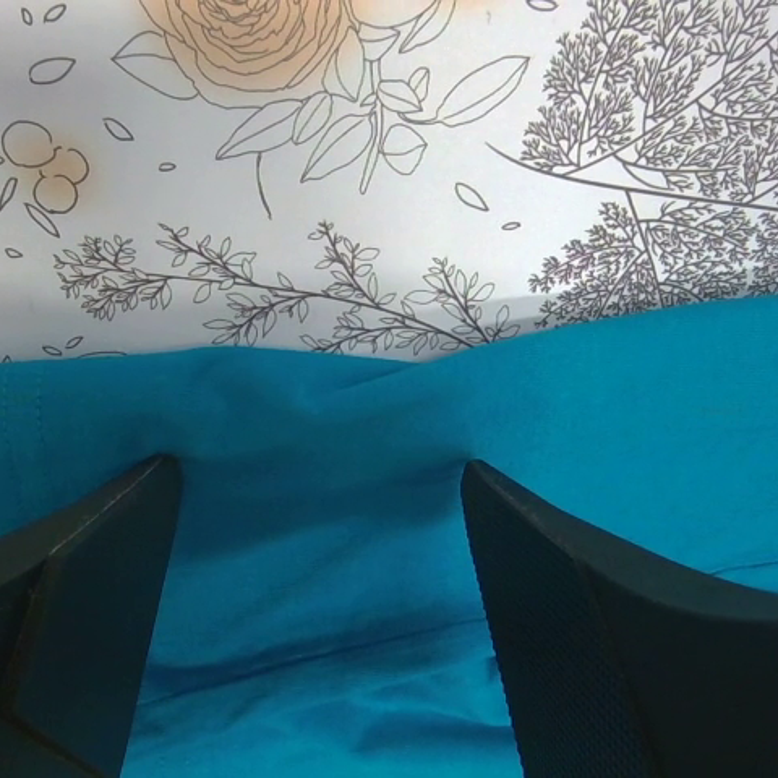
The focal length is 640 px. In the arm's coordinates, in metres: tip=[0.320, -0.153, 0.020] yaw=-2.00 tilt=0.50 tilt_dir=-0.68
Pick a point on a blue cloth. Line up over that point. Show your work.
Blue cloth: pixel (321, 649)
Where the gripper would land: (313, 466)
Error right in the image: about 0.002 m
Error up in the image: about -0.057 m
Image right, in the arm's axes = (cos(yaw), sin(yaw)) = (cos(-2.00), sin(-2.00)) = (-0.416, -0.909)
Image up, in the arm's axes = (-sin(yaw), cos(yaw)) = (0.909, -0.416)
Move = error right * image right + error up * image up = 0.002 * (-0.416, -0.909) + (-0.057) * (0.909, -0.416) = (-0.053, 0.022) m
Target = tip + move = (0.320, -0.153) + (-0.053, 0.022) = (0.267, -0.131) m
Distance to move = sqrt((-0.053)^2 + 0.022^2) = 0.057 m
Lined up before the move (within 0.02 m)? 0.057 >= 0.02, so no
